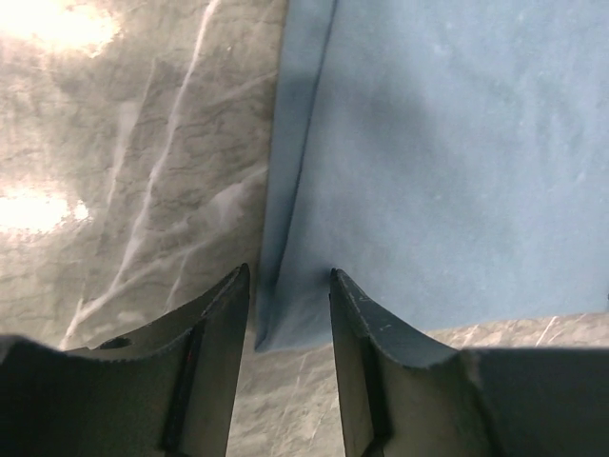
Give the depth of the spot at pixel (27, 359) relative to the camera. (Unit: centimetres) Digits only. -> 3.6
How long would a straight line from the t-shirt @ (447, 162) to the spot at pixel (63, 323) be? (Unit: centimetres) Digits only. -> 16.4
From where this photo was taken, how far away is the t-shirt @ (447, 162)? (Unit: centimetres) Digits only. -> 16.3
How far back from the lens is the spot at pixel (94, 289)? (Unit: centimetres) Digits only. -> 13.1
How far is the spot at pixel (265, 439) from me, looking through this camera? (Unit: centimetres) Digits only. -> 19.1
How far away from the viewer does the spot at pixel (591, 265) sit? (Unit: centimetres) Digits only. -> 24.1
